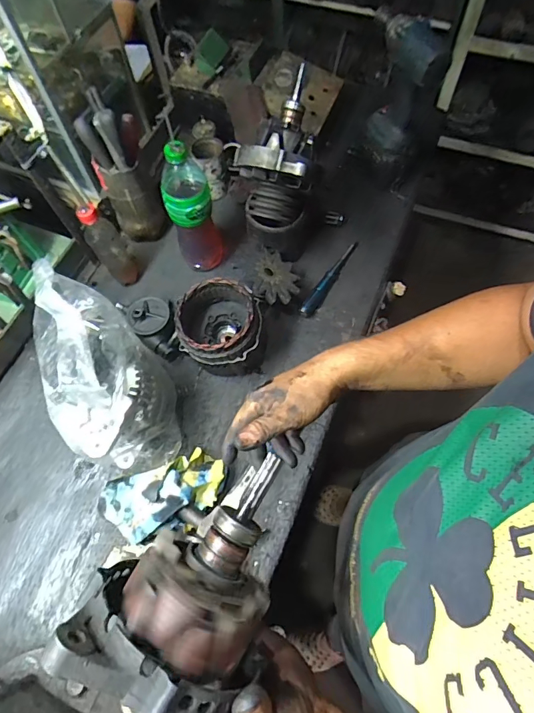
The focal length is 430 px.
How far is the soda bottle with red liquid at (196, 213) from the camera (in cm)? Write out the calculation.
Edge pixels: (172, 140), (205, 271)
True size ~ 23.5 cm
Size in the image = sqrt((205 - 172)**2 + (271 - 140)**2) = 135 px
Distance = focal length * true size / size in the image = 430 * 23.5 / 135 = 74.9 cm
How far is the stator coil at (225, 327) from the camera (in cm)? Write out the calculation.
Edge pixels: (220, 277), (220, 376)
True size ~ 17.1 cm
Size in the image = 376 - 277 = 99 px
Distance = focal length * true size / size in the image = 430 * 17.1 / 99 = 74.3 cm
